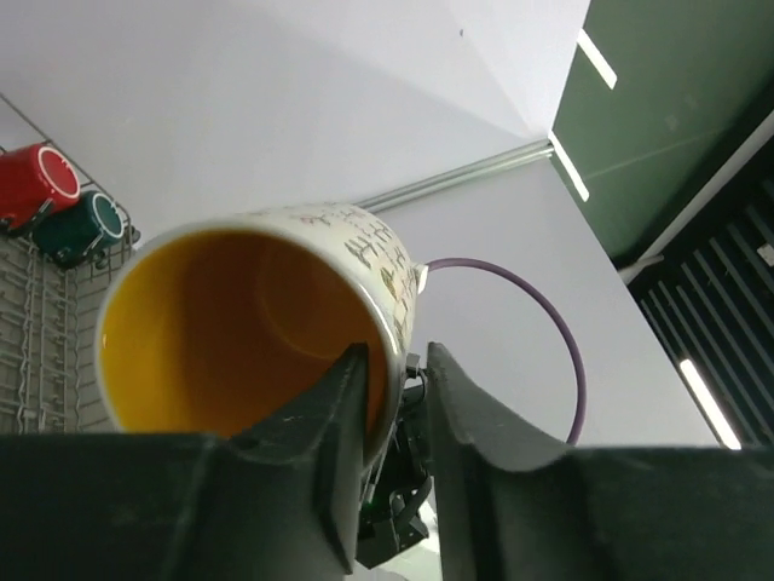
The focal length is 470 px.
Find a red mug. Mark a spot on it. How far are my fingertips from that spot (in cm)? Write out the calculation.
Where the fingertips would meet: at (396, 352), depth ≈ 14.9 cm
Red mug: at (39, 180), depth ≈ 57.9 cm
Forward = object depth - fingertip depth = 57.9 - 14.9 = 43.0 cm
Right of the fingertips ≈ -44.0 cm
Down from the fingertips ≈ -15.6 cm
Distance = sqrt(forward^2 + right^2 + down^2) = sqrt(43.0^2 + (-44.0)^2 + (-15.6)^2) = 63.5 cm
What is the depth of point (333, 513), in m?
0.082
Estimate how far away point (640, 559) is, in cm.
2.8
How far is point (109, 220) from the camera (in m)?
0.692
